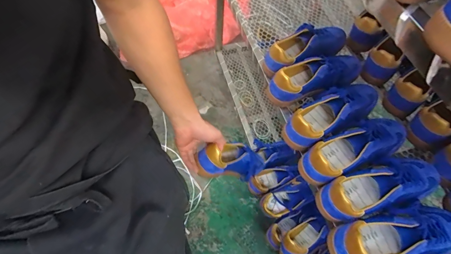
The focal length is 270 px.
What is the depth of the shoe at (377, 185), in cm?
50.7
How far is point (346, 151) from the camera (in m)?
0.512
